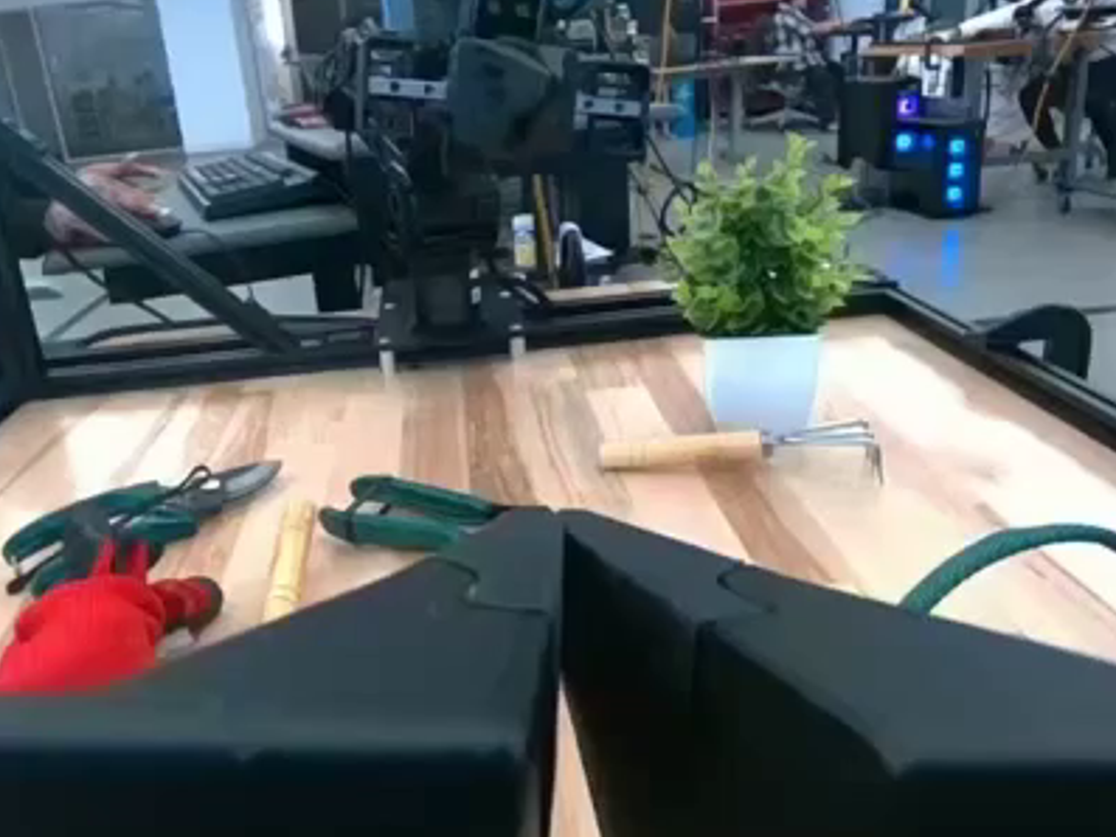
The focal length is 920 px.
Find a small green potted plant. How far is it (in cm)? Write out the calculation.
Pixel: (766, 251)
Edges: (675, 290), (852, 280)
Apparent size = sqrt((852 - 675)^2 + (290 - 280)^2) = 177 px
Physical size ≈ 9.7 cm
Depth = focal length * physical size / apparent size = 920 * 9.7 / 177 = 50.4 cm
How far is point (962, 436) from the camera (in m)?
0.539
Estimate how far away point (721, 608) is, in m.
0.069
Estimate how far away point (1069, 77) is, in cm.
429.4
